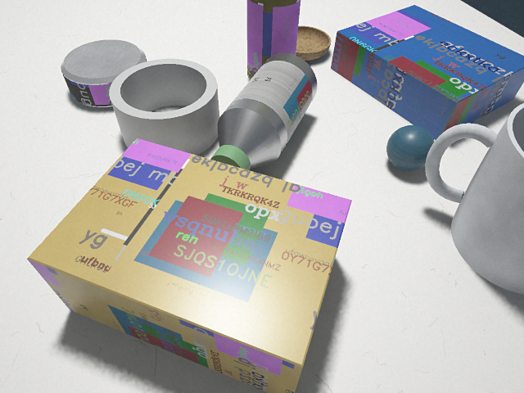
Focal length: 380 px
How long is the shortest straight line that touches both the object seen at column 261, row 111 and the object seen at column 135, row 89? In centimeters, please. 1.2
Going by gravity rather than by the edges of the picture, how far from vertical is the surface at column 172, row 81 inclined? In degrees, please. 0
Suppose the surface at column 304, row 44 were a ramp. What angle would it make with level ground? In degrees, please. 0
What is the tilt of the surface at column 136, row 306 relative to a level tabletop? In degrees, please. 90
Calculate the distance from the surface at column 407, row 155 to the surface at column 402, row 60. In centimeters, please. 12.0
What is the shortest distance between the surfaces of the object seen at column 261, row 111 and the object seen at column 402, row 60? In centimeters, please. 7.4
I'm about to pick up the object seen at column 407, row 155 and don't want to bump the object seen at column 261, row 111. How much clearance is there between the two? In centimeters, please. 8.0
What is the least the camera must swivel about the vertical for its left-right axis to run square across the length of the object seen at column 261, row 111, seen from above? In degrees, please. 22
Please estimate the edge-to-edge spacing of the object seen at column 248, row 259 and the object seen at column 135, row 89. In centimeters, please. 4.3
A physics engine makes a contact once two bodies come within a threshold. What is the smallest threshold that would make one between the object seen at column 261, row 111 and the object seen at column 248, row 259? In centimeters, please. 2.4
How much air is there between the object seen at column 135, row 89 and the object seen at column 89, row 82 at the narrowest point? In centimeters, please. 1.4
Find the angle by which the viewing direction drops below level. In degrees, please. 49
